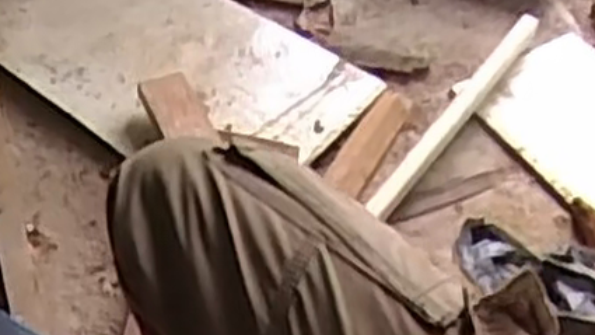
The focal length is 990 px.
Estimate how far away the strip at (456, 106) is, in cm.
105.7
